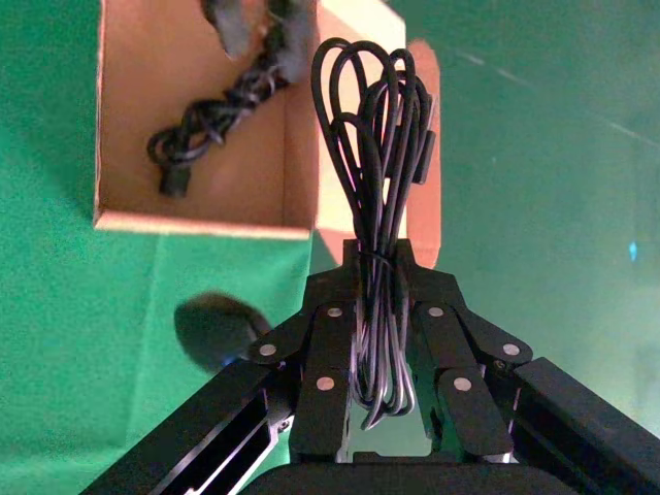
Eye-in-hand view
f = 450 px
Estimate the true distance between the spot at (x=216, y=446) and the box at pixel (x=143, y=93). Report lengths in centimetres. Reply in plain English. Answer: Straight-line distance, the spot at (x=216, y=446) to the box at pixel (x=143, y=93): 38.3 centimeters.
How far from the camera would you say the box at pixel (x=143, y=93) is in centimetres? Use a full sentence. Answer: From where the picture was taken, the box at pixel (x=143, y=93) is about 39.6 centimeters away.
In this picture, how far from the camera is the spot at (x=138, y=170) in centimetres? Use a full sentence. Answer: The picture puts the spot at (x=138, y=170) at a depth of 39.0 centimeters.
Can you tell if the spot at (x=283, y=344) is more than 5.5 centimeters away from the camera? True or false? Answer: True.
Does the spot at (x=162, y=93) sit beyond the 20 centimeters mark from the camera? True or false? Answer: True.
